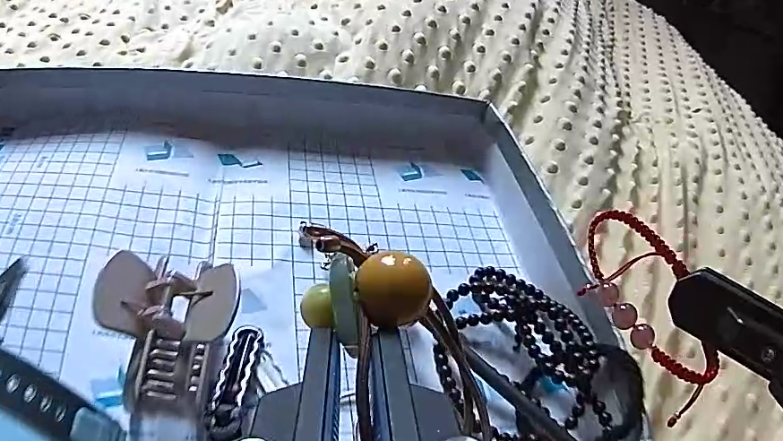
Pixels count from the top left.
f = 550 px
[request] Find the distance between the yellow bead located at (393,288) and the camera.
[reply] It's about 11.9 cm away.
[request] Find the distance between the blue watch strap located at (20,387) and the camera.
[reply] It's about 12.9 cm away.
[request] Find the distance between the black hair clip located at (234,377) and the camera.
[reply] It's about 20.2 cm away.
[request] For a two-finger grasp, how wide is the yellow bead located at (393,288)?
[reply] That'd be about 1.6 cm.
